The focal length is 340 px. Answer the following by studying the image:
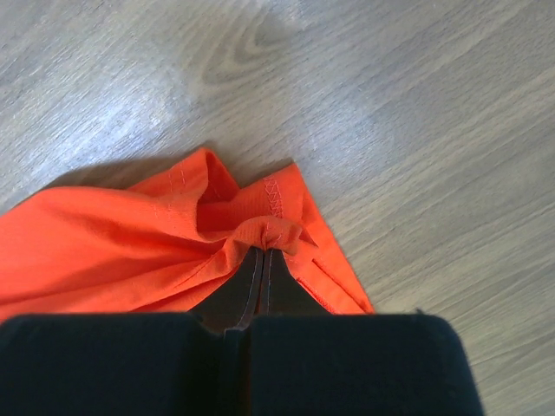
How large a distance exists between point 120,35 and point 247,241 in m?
0.103

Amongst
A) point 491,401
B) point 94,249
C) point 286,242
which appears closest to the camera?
point 286,242

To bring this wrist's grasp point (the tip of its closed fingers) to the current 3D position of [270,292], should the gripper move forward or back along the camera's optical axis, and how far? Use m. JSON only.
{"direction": "back", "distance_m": 0.055}

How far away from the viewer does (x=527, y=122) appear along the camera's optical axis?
17.8cm

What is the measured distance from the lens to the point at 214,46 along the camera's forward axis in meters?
0.149

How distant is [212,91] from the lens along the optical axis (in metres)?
0.157

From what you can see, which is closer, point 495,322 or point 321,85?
point 321,85

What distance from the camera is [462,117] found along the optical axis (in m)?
0.174

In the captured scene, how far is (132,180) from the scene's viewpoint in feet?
0.564

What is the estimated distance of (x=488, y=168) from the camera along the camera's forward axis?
18.8 centimetres

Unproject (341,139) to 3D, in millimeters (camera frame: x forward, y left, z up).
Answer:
(173, -31, 36)

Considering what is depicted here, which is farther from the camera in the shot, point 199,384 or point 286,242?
point 286,242

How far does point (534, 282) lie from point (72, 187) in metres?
0.290

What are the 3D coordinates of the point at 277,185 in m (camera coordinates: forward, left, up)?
(0.175, 0.001, 0.013)

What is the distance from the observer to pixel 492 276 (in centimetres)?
22.5

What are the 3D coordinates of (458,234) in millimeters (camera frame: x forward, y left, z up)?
(207, -109, -15)

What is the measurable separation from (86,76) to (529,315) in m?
0.316

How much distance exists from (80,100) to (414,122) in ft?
0.527

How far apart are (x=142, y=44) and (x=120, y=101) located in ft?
0.090

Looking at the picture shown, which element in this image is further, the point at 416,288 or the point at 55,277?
the point at 416,288

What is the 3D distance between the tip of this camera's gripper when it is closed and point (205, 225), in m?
0.047

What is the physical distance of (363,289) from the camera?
0.219 meters

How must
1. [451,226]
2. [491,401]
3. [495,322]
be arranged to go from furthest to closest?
[491,401] > [495,322] > [451,226]

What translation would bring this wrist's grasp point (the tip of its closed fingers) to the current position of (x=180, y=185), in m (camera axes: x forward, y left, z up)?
(0.018, 0.043, 0.032)

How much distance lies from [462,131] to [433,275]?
0.308 feet

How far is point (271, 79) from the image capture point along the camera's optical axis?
6.18 inches

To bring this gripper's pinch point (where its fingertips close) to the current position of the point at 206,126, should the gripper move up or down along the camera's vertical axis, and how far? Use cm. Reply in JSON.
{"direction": "up", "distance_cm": 6.0}
